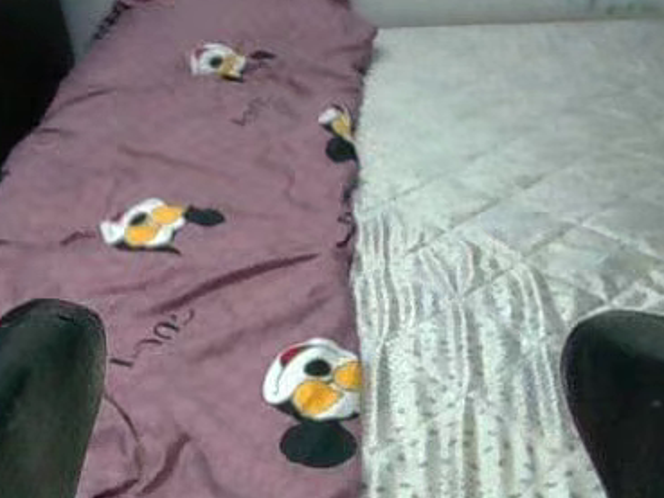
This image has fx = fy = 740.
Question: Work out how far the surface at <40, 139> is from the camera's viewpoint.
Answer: 100.9cm.

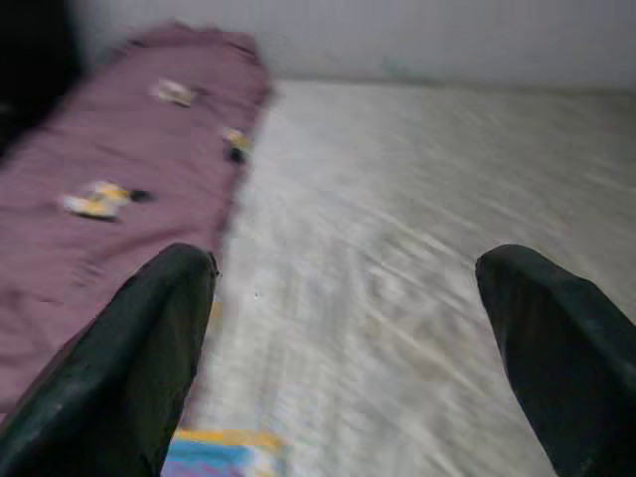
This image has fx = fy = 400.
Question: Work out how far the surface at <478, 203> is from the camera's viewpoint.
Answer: 76.1cm.

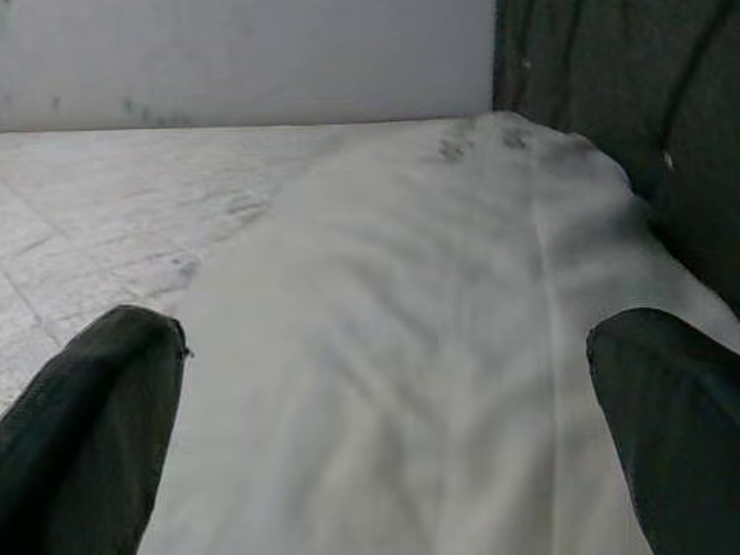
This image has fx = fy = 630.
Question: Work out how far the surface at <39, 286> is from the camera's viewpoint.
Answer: 67.7cm.

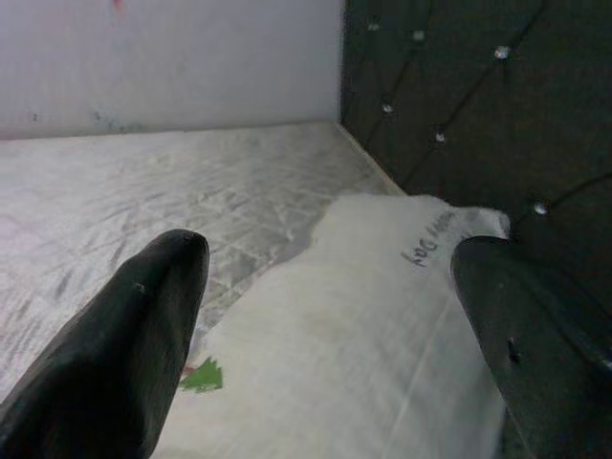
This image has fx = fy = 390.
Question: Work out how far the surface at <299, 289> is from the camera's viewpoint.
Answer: 41.8cm.

